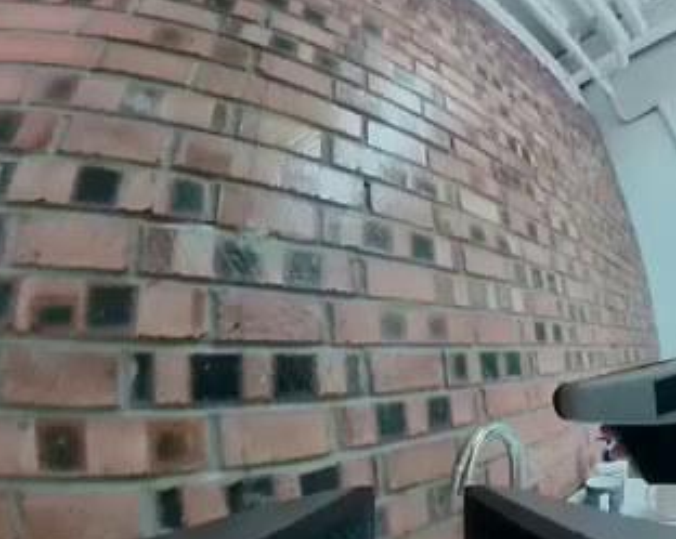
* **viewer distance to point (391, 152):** 51.6 cm.
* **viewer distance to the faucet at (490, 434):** 31.1 cm.
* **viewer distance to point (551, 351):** 55.7 cm.
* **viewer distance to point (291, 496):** 28.7 cm.
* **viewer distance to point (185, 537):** 7.3 cm.
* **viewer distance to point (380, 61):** 59.2 cm.
